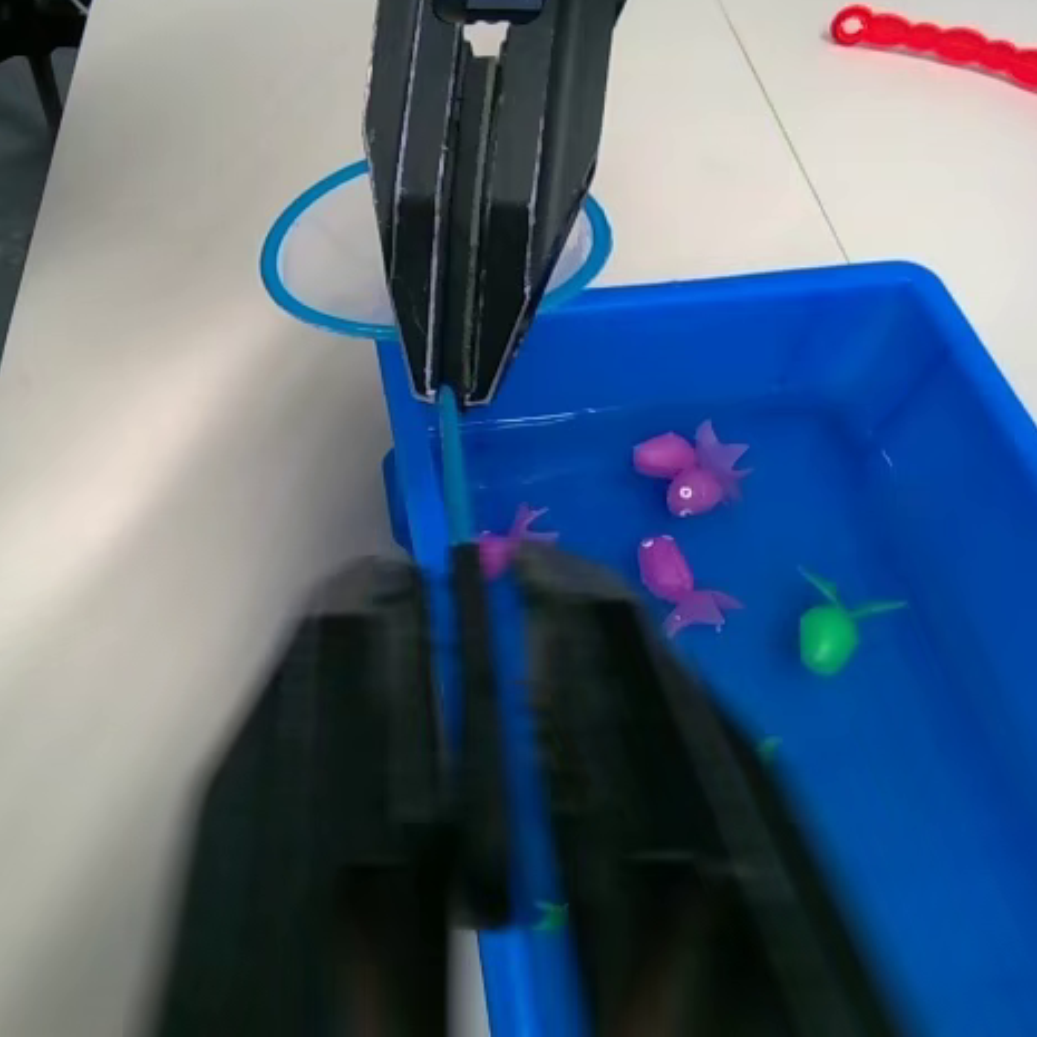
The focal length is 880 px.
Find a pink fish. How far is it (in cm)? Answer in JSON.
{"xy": [667, 578], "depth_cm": 27.7}
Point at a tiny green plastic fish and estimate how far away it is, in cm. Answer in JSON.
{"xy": [826, 625], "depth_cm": 26.7}
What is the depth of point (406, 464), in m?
0.238
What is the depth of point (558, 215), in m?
0.118
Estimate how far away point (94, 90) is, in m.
0.462
